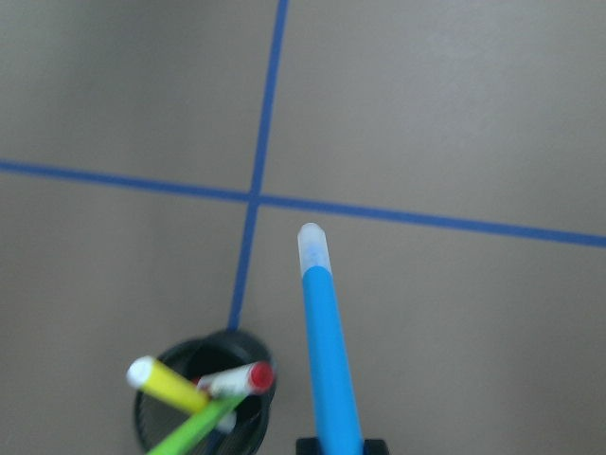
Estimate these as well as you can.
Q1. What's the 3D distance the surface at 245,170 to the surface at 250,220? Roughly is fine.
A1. Straight line: 48 millimetres.

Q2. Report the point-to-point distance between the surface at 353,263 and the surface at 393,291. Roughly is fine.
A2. Somewhere around 42 millimetres.

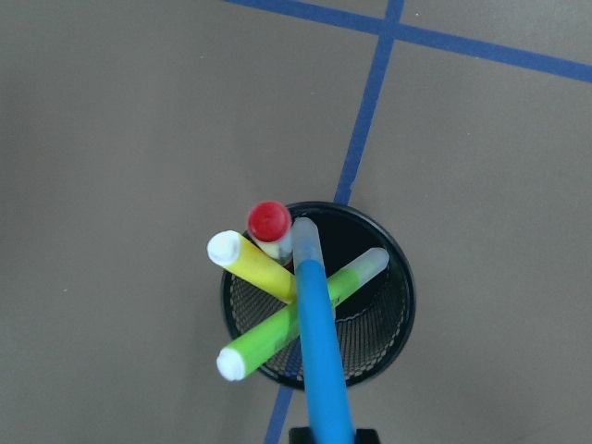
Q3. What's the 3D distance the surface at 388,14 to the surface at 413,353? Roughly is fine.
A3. Straight line: 223 millimetres.

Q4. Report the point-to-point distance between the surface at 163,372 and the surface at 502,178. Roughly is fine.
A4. Somewhere around 272 millimetres.

